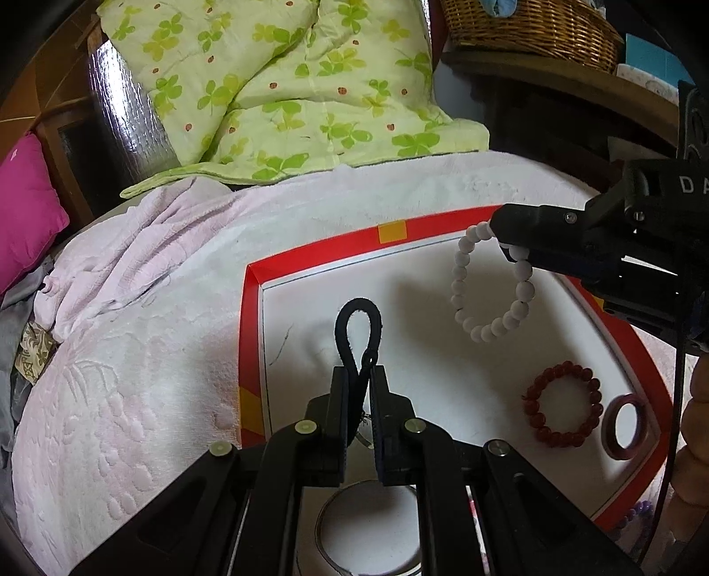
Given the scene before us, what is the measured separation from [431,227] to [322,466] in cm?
21.4

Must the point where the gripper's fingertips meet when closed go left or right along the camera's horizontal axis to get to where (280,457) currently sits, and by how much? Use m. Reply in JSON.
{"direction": "left", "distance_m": 0.020}

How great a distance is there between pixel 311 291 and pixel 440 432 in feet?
0.532

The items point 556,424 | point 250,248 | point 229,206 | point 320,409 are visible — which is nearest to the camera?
point 320,409

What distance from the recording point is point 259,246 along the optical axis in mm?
293

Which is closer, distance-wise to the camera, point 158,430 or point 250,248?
point 158,430

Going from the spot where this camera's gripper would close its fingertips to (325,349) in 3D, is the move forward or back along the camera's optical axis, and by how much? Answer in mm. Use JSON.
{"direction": "forward", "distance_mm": 49}

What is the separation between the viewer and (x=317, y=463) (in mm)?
70

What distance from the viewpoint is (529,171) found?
0.375 m

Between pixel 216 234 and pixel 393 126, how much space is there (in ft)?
1.424

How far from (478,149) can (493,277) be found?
1.338ft

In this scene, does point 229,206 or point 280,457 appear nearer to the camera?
point 280,457

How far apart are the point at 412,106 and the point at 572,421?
717 millimetres

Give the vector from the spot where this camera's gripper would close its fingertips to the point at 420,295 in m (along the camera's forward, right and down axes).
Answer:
(0.068, 0.050, -0.041)

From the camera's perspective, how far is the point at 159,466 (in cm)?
13.3

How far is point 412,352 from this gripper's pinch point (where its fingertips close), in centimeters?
5.4

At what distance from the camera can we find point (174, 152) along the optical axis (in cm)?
51.1

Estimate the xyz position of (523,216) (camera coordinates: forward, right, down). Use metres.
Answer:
(0.096, 0.072, -0.038)

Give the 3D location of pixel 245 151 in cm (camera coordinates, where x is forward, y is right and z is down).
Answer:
(49.2, -23.7, -33.4)

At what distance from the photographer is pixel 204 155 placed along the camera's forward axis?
553 mm

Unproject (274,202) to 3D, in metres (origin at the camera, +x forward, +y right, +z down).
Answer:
(0.370, -0.118, -0.150)

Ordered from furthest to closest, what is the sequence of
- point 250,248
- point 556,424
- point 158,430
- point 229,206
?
point 229,206 → point 250,248 → point 158,430 → point 556,424

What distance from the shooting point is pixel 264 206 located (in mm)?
368

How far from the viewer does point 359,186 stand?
360mm

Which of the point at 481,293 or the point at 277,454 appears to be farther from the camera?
the point at 481,293

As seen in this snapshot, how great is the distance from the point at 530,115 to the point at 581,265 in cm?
102.3

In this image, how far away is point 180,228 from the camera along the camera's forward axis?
0.305 m
